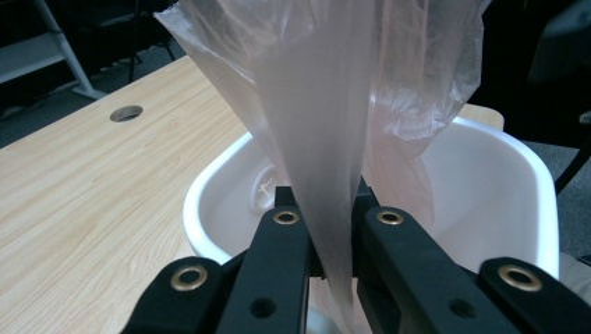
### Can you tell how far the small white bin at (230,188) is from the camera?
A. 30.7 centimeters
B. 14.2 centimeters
B

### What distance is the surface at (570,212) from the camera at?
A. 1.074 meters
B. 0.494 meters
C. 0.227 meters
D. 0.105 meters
A

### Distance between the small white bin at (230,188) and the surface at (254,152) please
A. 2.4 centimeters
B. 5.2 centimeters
A

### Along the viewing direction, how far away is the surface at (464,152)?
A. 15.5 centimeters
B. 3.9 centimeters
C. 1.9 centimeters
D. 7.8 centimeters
A

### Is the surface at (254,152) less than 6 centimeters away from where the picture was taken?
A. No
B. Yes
A

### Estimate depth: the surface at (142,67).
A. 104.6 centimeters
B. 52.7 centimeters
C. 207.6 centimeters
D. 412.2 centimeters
C

